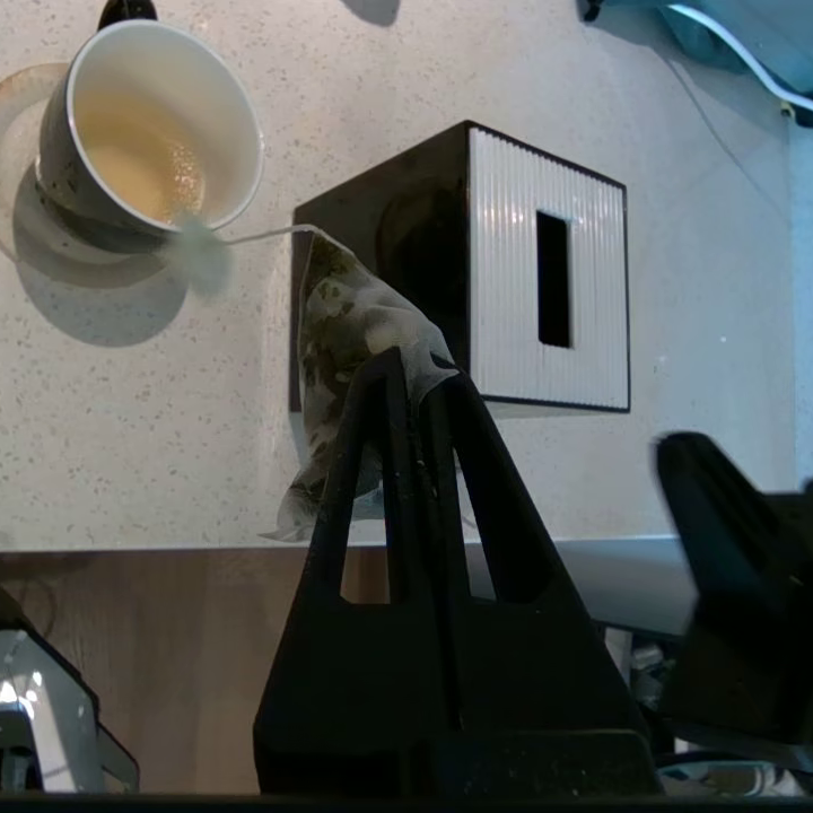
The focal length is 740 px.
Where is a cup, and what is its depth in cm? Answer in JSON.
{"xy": [148, 125], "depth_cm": 36.8}
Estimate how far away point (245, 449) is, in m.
0.44
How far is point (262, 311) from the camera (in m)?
0.45
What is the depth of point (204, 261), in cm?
43.3
